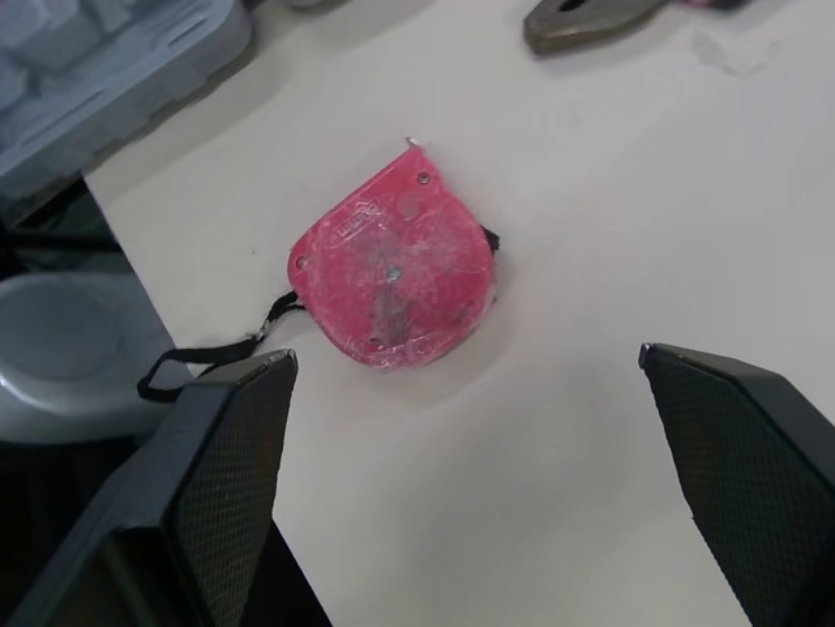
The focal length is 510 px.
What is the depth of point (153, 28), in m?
0.186
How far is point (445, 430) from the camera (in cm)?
16.2
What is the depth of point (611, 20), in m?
0.165
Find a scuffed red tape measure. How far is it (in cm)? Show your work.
Pixel: (393, 273)
Opposite edges: (323, 331), (472, 216)
Apparent size = √((472 - 323)² + (331 - 216)²) = 188 px
True size ≈ 5.7 cm
Depth = focal length · true size / apparent size = 510 · 5.7 / 188 = 15.5 cm
